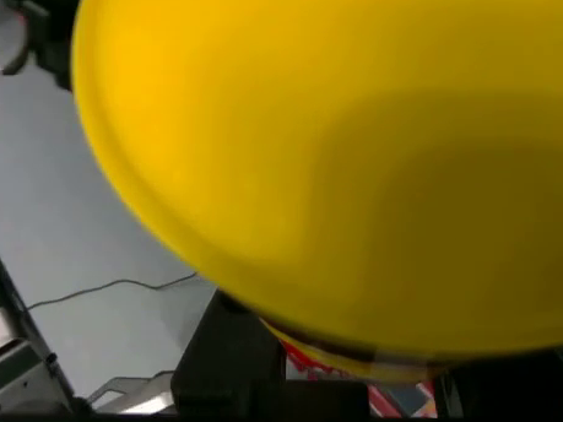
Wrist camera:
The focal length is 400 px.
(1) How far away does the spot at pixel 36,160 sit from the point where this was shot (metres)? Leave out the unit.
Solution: 1.685
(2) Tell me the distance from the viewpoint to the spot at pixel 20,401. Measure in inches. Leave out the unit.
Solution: 18.2
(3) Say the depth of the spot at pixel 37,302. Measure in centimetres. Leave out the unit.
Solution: 138.9
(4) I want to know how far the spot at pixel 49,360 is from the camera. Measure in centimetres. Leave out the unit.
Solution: 49.1
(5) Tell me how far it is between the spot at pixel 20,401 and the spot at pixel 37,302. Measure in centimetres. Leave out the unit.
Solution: 106.1
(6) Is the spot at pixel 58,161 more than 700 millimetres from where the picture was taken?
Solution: Yes
